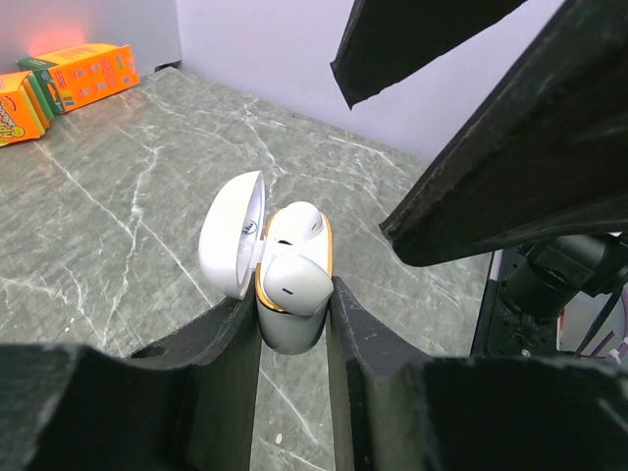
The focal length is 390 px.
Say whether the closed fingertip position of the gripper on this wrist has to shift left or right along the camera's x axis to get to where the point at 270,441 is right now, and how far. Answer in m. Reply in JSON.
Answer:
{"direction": "left", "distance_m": 0.030}

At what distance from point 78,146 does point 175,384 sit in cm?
63.5

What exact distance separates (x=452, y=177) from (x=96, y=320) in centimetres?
40.4

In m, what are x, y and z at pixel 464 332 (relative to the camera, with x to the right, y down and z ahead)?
(0.167, 0.104, 0.421)

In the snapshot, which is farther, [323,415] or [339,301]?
[323,415]

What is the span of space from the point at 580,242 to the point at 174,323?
394 millimetres

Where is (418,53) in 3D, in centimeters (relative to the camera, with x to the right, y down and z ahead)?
(3.1, -5.4, 11.1)

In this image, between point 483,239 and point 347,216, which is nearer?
point 483,239

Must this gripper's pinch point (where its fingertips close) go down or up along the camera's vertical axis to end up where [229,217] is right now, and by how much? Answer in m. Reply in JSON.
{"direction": "up", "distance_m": 0.024}

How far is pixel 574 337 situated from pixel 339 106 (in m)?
0.533

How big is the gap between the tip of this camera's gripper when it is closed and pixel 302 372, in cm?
24.2

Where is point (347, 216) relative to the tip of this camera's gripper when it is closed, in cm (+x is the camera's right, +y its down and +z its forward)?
(5.4, -4.8, 38.4)

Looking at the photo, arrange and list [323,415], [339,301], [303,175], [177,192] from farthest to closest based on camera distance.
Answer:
[303,175] → [177,192] → [323,415] → [339,301]

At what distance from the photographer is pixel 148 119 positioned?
2.125ft

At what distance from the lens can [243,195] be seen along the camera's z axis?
4.78 inches

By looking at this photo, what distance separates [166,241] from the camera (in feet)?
1.506

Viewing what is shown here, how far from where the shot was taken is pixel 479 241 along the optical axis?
7.1cm

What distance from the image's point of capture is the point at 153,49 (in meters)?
0.778

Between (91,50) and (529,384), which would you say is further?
(91,50)

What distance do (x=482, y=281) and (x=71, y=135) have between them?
63.0cm

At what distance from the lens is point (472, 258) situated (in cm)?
50.5

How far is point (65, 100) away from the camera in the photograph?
2.023 feet

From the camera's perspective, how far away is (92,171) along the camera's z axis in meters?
0.534

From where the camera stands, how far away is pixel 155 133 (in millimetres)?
617

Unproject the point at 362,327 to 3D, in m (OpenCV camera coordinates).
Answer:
(0.012, 0.022, 0.094)

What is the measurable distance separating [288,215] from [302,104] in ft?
2.245

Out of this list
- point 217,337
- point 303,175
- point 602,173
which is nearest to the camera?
point 602,173
